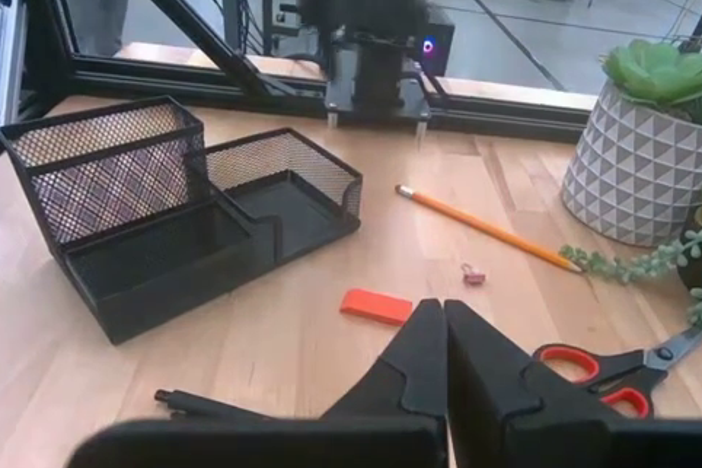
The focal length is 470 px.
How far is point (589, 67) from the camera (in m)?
3.319
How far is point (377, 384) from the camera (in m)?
0.066
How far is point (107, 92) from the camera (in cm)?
52.8
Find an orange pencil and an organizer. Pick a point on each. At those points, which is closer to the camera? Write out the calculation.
Orange pencil: pixel (405, 191), depth ≈ 46.4 cm
Organizer: pixel (172, 219), depth ≈ 34.8 cm
Comparison: 34.8 < 46.4
Answer: organizer
